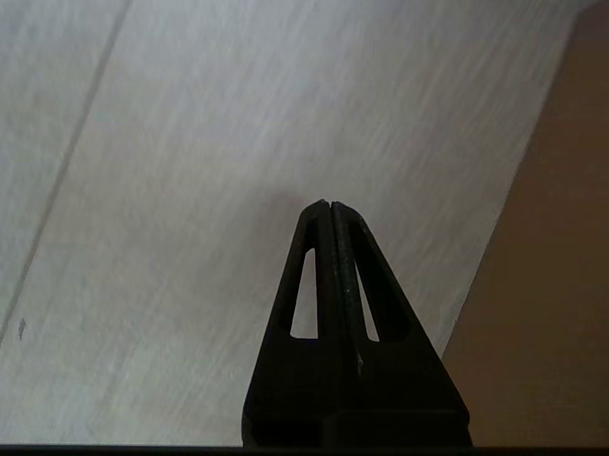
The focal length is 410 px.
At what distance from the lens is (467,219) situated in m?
0.165

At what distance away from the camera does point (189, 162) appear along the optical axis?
0.153m

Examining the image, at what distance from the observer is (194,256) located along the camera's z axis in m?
0.159

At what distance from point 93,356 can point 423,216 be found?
144mm

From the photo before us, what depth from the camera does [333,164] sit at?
157mm

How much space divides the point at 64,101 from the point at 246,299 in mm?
99

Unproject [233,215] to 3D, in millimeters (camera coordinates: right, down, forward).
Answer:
(-27, -5, 157)

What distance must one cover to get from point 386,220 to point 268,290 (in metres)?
0.055

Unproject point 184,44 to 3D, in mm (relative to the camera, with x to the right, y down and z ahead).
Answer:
(-43, -65, 145)

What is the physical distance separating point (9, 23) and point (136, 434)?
0.539ft

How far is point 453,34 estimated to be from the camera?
0.152 meters

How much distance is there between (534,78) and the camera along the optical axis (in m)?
0.158

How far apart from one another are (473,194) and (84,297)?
159 millimetres

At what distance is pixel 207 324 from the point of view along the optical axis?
0.164 m

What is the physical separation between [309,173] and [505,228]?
8.0 cm

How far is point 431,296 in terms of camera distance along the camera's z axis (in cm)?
17.0

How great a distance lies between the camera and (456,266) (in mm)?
169

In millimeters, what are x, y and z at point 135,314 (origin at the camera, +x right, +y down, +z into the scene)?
(-67, 34, 161)
